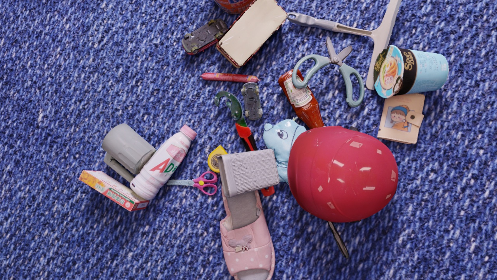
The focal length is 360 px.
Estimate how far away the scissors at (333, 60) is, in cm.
79.7
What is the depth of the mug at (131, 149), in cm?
87.7
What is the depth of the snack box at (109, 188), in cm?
86.5
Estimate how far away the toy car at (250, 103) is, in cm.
85.4
